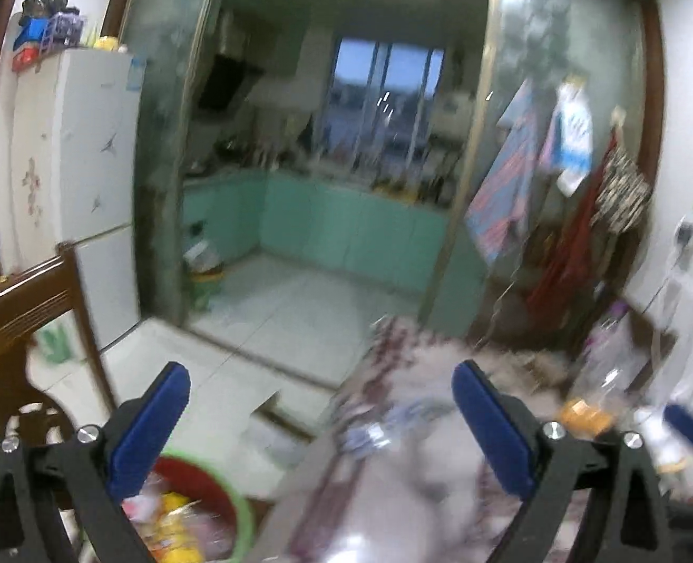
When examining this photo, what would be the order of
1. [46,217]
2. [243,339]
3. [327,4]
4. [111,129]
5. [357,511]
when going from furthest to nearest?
[327,4], [243,339], [111,129], [46,217], [357,511]

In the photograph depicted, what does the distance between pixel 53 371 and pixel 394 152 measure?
10.337 feet

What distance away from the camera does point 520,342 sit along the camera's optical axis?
46.64 inches

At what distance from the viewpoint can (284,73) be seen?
2.690 meters

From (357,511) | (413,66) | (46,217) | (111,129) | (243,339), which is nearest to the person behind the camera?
(357,511)

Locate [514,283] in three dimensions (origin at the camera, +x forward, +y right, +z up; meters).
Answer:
(1.128, 0.644, -0.013)

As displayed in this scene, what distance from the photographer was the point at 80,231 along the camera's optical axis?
103.5cm

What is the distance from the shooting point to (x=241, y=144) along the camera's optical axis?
241.5 cm

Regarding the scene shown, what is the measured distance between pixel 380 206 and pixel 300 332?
4.025 feet

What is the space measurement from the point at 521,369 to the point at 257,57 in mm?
3068

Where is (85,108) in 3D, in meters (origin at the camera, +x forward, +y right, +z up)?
(0.827, -1.018, 0.683)

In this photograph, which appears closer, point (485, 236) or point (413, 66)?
point (485, 236)

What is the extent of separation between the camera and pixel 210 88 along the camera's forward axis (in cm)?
199.0

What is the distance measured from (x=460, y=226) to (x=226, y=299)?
159.9 centimetres

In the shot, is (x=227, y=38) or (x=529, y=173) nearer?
(x=529, y=173)

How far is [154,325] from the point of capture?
1644 millimetres

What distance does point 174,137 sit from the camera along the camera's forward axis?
1.272 metres

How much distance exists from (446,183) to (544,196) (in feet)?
6.050

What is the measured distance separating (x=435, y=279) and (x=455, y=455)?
879mm

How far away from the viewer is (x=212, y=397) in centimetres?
131.5

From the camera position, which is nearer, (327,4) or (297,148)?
(327,4)

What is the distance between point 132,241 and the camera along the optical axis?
54.74 inches

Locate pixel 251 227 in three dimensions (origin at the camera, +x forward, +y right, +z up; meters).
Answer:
(2.702, -0.824, 0.464)
